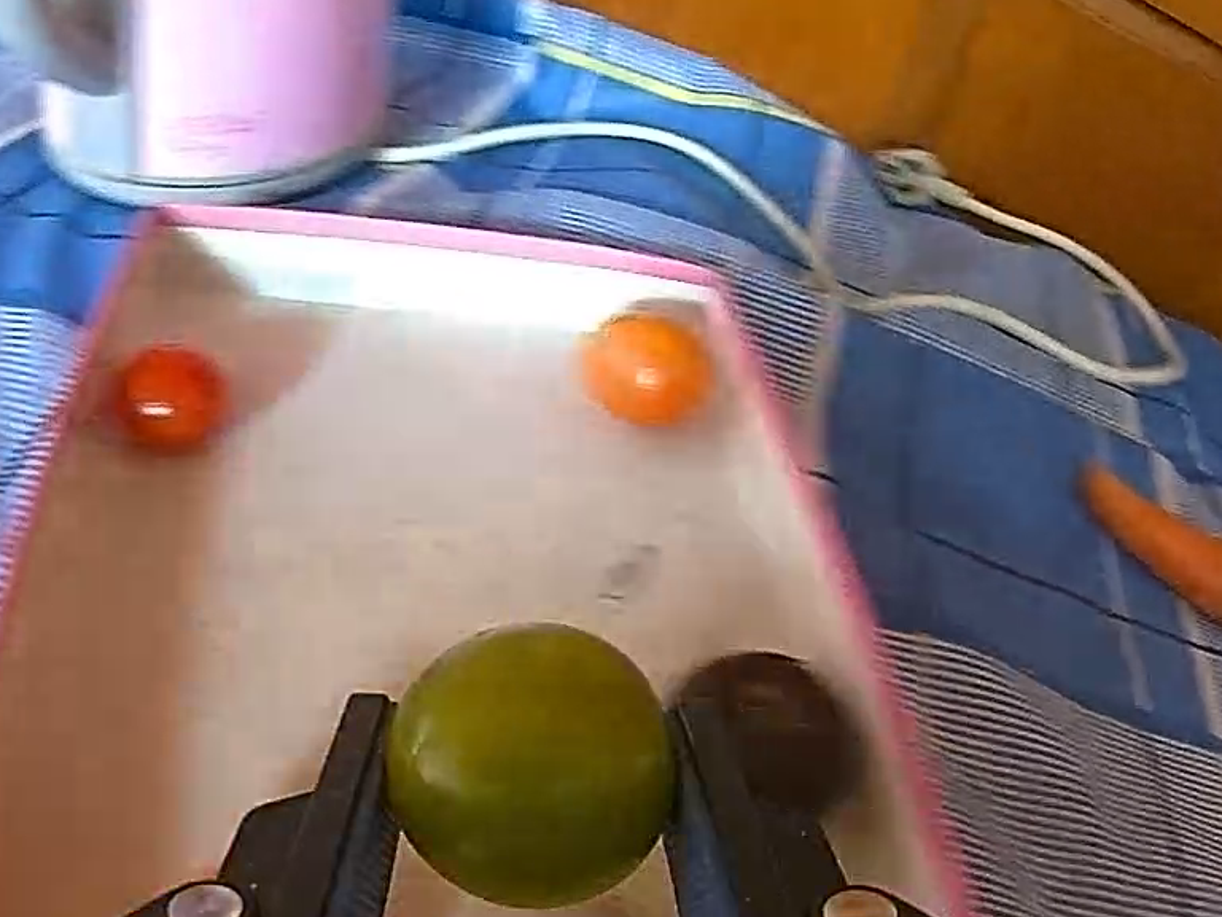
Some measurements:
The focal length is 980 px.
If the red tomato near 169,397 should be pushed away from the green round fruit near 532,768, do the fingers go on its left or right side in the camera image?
right

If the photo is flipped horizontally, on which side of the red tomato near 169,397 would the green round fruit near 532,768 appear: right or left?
left

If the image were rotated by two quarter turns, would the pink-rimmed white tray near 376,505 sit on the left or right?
right

